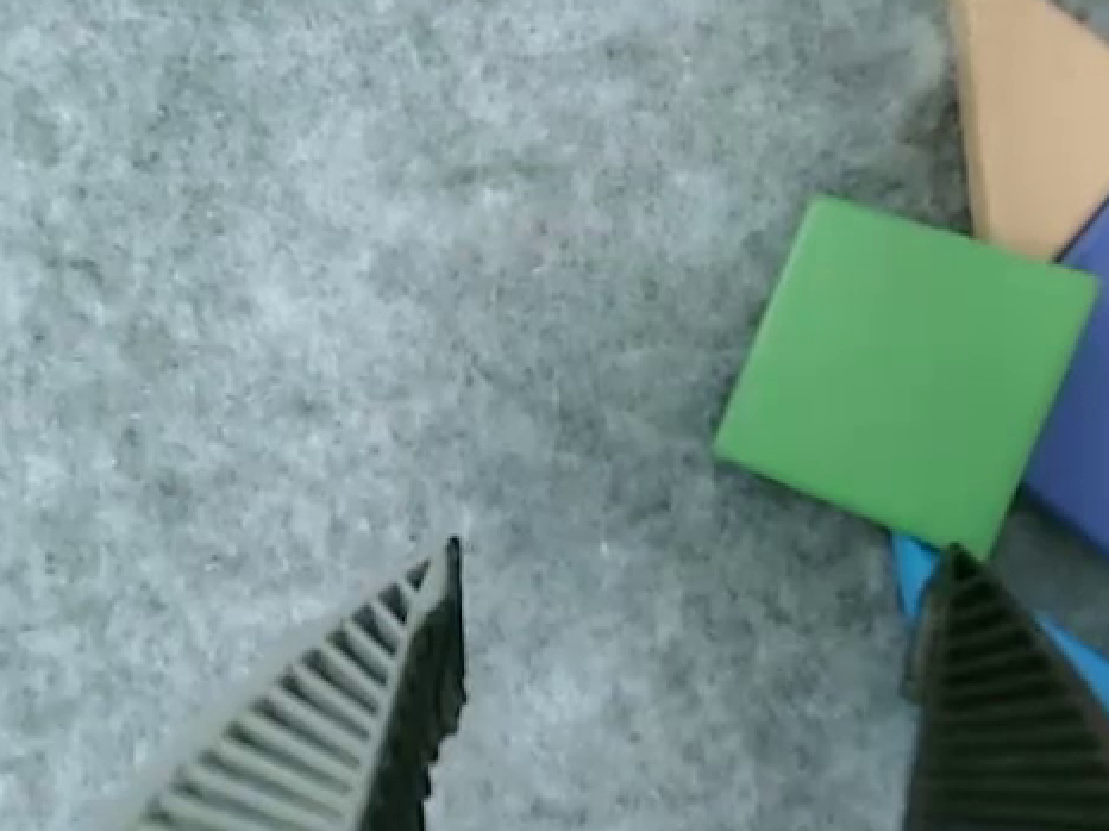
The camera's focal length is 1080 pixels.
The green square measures 3 cm across.
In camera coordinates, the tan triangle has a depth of 13 cm.
